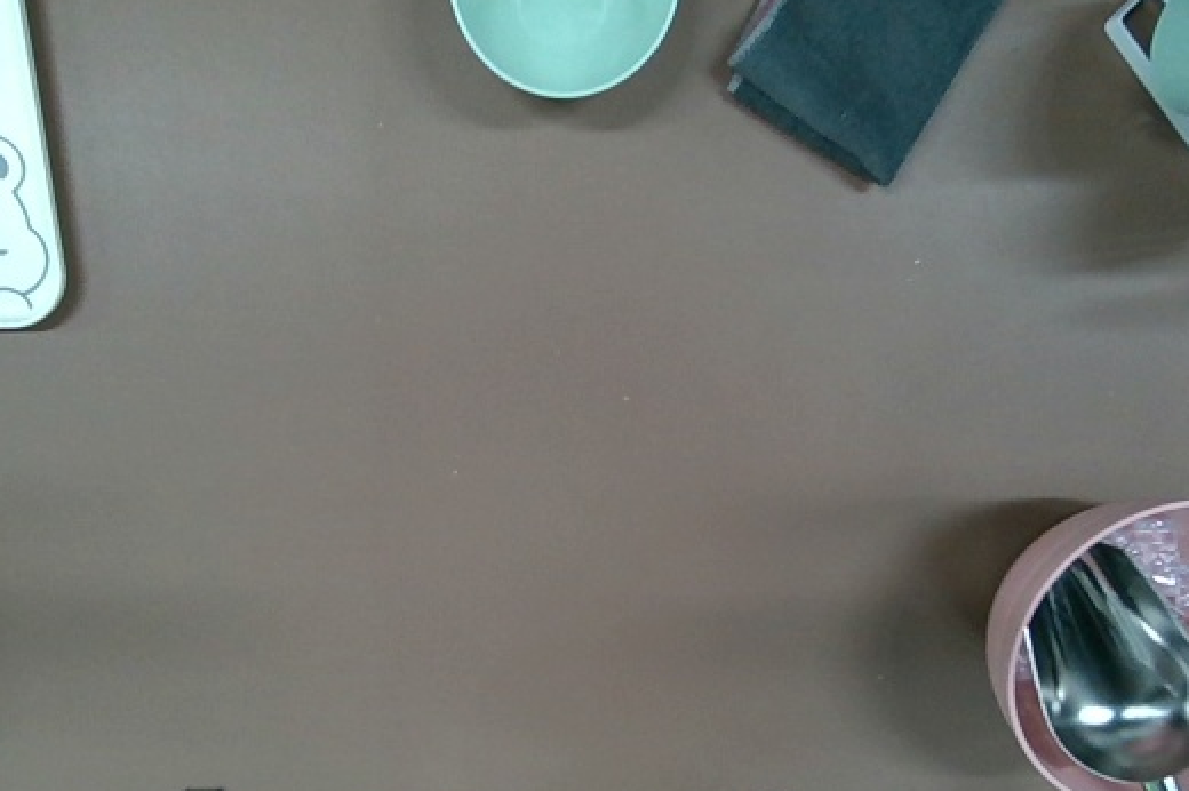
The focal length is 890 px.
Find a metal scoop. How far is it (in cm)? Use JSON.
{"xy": [1128, 698], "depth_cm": 52.7}
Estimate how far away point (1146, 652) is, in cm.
52.4
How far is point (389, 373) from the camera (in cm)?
55.2
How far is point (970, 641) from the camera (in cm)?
59.6
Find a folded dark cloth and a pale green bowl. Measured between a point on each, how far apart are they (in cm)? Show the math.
Folded dark cloth: pixel (881, 46), depth ≈ 49.2 cm
Pale green bowl: pixel (568, 12), depth ≈ 49.4 cm
Difference across the image ≈ 17.7 cm
Depth difference = 49.4 − 49.2 = 0.2 cm
Straight-line distance = √(difference across the image² + depth difference²) = √(17.7² + 0.2²) = 17.7 cm
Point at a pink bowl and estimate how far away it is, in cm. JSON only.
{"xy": [1023, 686], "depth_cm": 53.8}
